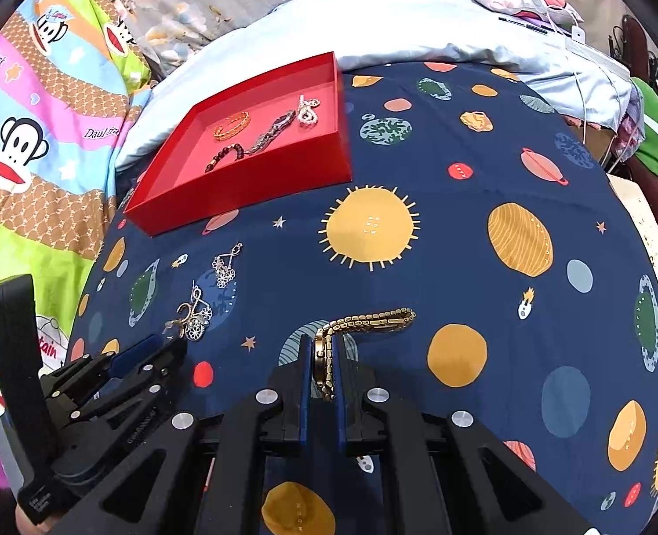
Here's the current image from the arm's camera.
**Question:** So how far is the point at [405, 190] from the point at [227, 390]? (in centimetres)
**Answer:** 19.0

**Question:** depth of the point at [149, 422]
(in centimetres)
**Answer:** 9.7

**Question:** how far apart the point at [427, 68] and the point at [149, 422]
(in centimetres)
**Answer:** 45.7

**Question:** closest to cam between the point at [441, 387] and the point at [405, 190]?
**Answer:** point at [441, 387]

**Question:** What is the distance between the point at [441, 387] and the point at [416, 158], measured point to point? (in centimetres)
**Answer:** 17.4

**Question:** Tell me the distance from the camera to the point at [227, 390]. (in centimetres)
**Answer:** 16.0

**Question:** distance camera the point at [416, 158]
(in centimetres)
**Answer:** 20.7

